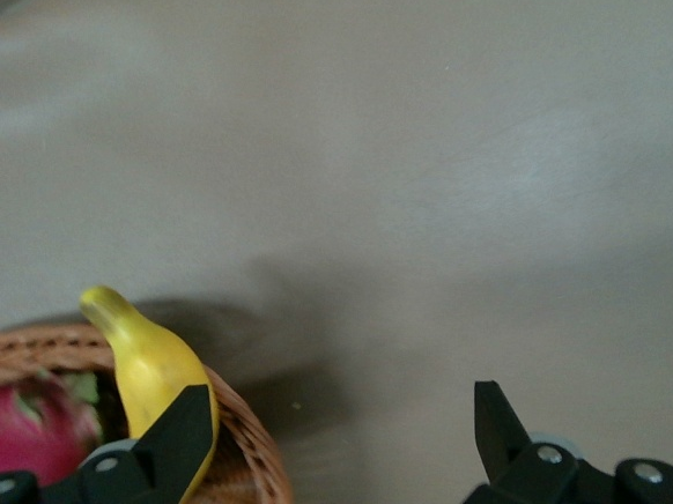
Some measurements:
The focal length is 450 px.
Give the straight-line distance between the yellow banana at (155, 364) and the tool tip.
3.8 in
